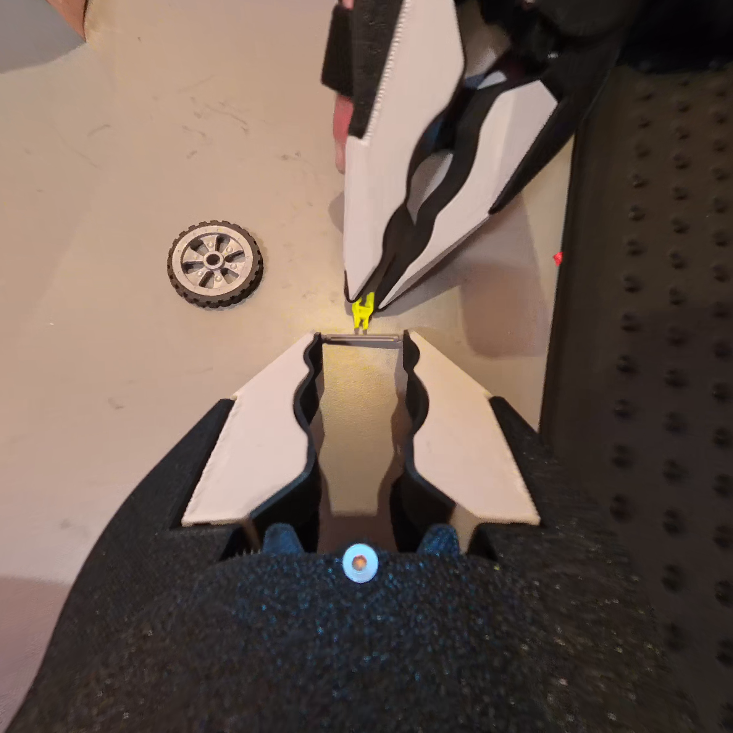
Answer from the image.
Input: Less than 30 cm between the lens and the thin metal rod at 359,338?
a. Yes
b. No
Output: a
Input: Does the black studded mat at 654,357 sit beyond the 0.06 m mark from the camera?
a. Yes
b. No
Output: a
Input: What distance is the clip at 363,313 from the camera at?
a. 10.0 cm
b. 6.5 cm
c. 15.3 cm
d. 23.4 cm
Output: c
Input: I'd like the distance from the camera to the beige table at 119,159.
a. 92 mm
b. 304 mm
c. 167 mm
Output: c
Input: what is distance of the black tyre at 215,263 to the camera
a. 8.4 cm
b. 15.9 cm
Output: b
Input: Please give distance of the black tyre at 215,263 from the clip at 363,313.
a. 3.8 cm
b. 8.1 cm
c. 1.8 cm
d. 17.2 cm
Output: b
